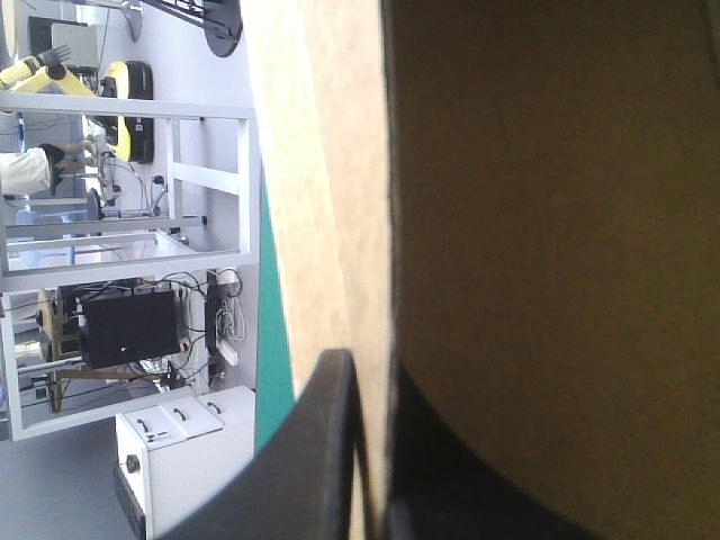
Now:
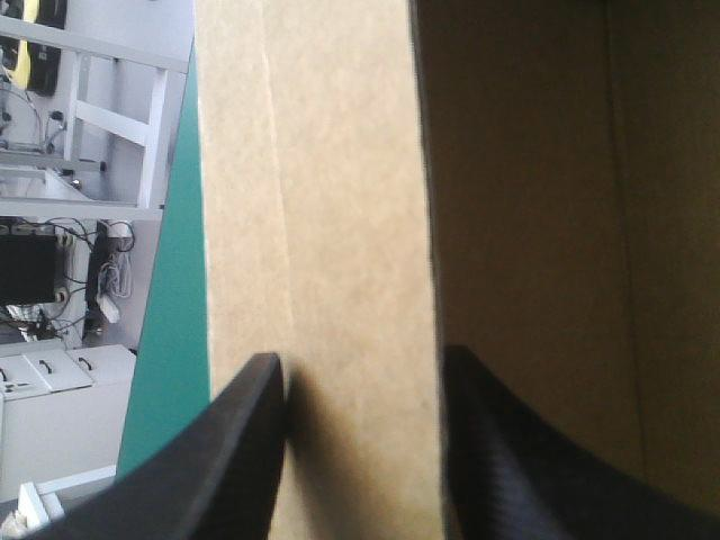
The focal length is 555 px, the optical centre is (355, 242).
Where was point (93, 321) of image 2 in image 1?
[216, 366]
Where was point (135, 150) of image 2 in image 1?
[230, 200]
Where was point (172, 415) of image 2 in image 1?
hidden
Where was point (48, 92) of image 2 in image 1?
[148, 160]
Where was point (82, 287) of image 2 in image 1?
[202, 335]
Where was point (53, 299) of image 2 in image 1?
[178, 350]
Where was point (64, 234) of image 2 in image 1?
[180, 288]
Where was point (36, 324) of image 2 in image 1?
[167, 375]
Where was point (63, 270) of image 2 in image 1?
[183, 321]
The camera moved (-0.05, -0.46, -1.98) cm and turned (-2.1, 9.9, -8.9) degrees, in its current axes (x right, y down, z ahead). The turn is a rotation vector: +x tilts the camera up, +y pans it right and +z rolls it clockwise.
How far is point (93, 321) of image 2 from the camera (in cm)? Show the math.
In image 1: (216, 366)
Lens distortion: small
Without the rotation = (216, 366) rotated by (2.1, -9.9, 8.9) degrees = (93, 320)
Parallax in y = 320 − 321 = -1 px, too small to triangulate
Depth ≈ 250.1 cm
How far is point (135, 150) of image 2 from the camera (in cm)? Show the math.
In image 1: (230, 200)
Lens distortion: small
Without the rotation = (230, 200) rotated by (2.1, -9.9, 8.9) degrees = (134, 149)
Parallax in x = 134 − 135 = -1 px, too small to triangulate
Depth ≈ 232.9 cm
